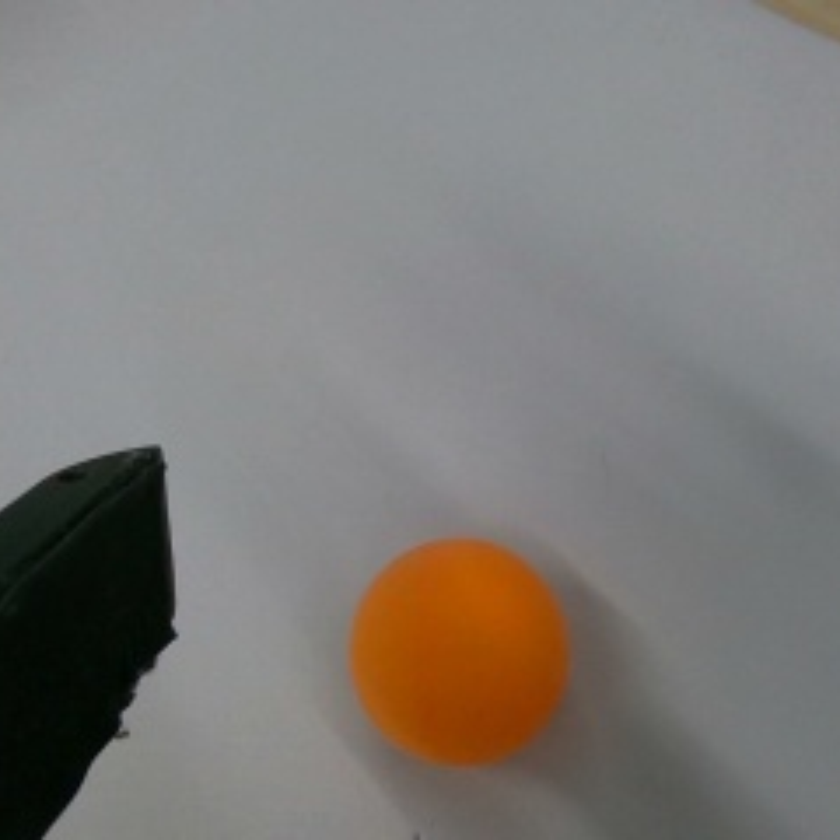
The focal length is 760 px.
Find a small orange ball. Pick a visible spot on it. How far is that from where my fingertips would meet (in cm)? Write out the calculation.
Where the fingertips would meet: at (509, 478), depth ≈ 11.2 cm
Small orange ball: at (463, 652), depth ≈ 12.3 cm
Ahead = object depth - fingertip depth = 12.3 - 11.2 = 1.1 cm
Right of the fingertips ≈ -0.7 cm
Down from the fingertips ≈ 2.9 cm
Total distance = √(ahead² + right² + down²) = √(1.1² + (-0.7)² + 2.9²) = 3.2 cm
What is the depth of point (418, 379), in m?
0.18
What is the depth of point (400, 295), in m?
0.20
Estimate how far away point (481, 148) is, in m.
0.22
